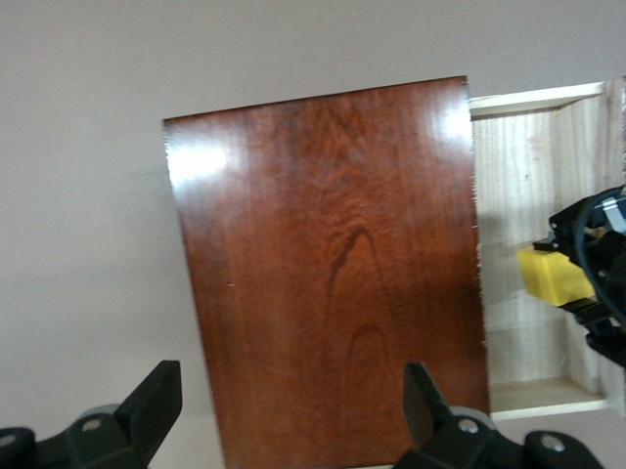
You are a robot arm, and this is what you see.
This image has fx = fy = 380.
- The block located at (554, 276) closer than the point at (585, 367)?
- Yes.
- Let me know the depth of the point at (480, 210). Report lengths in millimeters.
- 408 millimeters.
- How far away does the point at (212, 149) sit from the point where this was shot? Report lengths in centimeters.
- 32.4 centimeters.
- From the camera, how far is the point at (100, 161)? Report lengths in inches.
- 21.5 inches.
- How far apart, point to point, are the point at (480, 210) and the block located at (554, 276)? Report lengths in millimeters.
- 108 millimeters.
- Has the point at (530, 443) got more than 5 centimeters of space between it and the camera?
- Yes.
